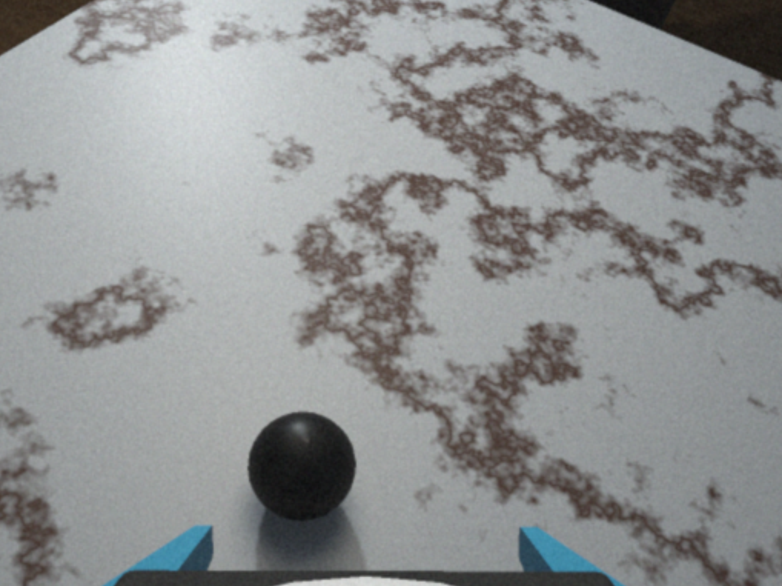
the ball seen at (301, 466) left-right relation to gripper ... left
the point at (142, 405) lateral position vs fingertips ... left 13 centimeters
move to the point at (300, 189) in tool frame ... left 5 centimeters, up 10 centimeters, forward 43 centimeters
the point at (685, 403) lateral side relative to the gripper ... right
the ball seen at (301, 466) distance from viewpoint ... 37 centimeters
